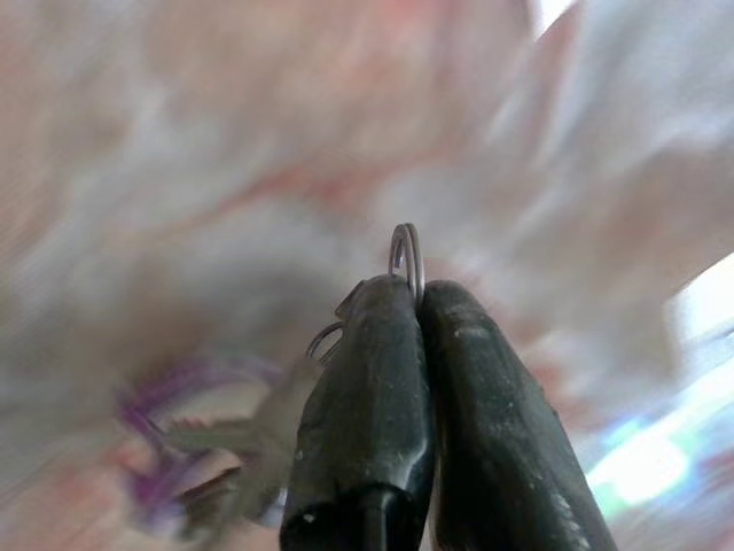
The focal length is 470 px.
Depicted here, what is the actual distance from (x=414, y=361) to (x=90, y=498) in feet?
0.442

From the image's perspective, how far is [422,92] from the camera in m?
0.115

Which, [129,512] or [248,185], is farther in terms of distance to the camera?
[129,512]

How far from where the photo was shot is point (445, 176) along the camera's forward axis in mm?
125

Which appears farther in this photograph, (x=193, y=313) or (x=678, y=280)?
(x=678, y=280)

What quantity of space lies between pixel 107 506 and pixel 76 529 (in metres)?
0.013

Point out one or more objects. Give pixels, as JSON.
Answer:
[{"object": "metal key ring", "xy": [407, 256]}]

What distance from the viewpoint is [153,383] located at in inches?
5.07

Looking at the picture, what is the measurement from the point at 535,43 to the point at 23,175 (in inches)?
4.81

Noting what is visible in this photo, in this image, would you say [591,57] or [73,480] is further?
[73,480]

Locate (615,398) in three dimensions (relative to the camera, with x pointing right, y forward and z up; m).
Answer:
(0.101, 0.186, -0.051)

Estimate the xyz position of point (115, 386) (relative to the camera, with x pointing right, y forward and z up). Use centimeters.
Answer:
(-6.9, 12.7, -3.2)

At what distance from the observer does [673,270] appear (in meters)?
0.156

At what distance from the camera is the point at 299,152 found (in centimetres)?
11.5

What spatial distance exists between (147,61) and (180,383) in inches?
3.28

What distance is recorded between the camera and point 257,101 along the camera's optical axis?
0.352ft

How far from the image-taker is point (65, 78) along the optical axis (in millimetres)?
92

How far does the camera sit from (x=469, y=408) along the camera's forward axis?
61 millimetres
